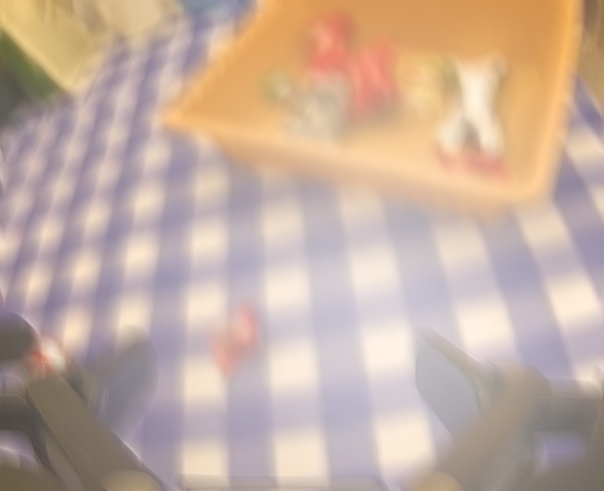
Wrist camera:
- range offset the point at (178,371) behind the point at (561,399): 230 millimeters
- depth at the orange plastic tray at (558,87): 277 millimeters
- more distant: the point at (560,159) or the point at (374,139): the point at (374,139)
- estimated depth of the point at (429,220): 328 millimeters
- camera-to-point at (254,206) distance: 377 millimeters
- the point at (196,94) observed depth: 381 millimeters
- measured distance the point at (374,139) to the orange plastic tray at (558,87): 147 millimeters
